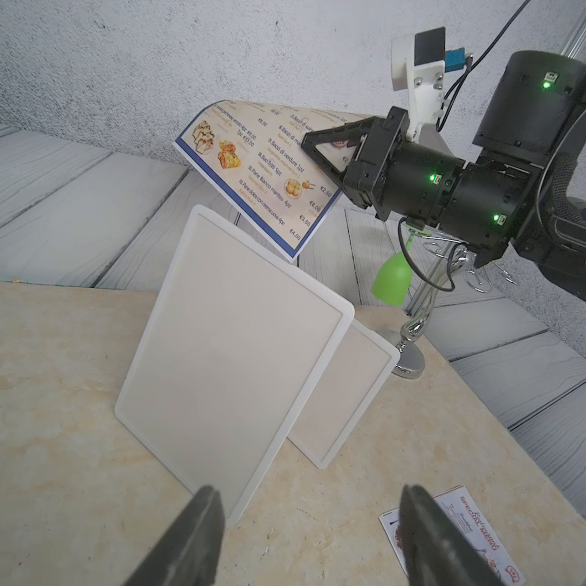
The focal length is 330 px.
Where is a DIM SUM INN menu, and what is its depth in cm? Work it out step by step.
Position in the image: (240, 143)
Edges: (231, 201), (320, 110)
Size in the image = sqrt((320 - 231)**2 + (201 - 110)**2) = 127 px
True size ~ 12.2 cm
Depth = focal length * true size / size in the image = 330 * 12.2 / 127 = 31.7 cm
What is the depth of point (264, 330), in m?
0.353
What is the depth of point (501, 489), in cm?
61.6
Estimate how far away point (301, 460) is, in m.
0.506
